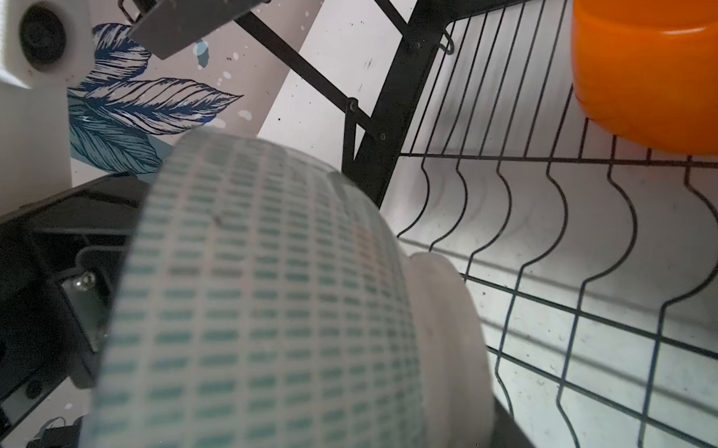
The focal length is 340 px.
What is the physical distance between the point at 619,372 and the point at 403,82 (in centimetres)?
25.8

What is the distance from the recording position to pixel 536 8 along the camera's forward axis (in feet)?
0.924

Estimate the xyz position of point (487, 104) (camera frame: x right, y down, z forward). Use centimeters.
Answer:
(10.9, -9.6, 28.5)

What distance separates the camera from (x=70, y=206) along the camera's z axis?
0.407ft

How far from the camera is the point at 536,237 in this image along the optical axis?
229 millimetres

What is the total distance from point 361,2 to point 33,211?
0.557 m

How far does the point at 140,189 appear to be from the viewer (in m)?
0.142

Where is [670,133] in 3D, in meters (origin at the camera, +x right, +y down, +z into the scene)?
(0.167, -0.046, 0.180)

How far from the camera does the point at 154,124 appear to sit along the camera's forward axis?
0.579m

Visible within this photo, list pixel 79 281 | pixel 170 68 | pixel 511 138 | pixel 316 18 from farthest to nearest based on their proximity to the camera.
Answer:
pixel 316 18, pixel 170 68, pixel 511 138, pixel 79 281

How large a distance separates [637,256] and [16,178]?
0.952 feet

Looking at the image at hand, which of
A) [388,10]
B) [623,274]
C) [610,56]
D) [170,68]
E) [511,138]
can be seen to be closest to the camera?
[610,56]

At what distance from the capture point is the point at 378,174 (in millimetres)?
321

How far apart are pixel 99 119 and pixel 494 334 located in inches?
24.67

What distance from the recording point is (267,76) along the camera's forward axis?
67.3cm

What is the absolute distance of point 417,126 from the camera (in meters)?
0.330

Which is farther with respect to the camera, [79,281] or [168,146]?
[168,146]

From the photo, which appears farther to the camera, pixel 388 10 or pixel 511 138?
pixel 388 10

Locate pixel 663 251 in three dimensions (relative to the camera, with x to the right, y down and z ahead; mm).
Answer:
(162, 13, 186)

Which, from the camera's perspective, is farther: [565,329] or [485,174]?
[485,174]

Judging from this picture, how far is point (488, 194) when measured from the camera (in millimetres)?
260

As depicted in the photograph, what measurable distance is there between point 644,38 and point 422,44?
21.1cm

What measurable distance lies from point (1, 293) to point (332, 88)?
211 millimetres
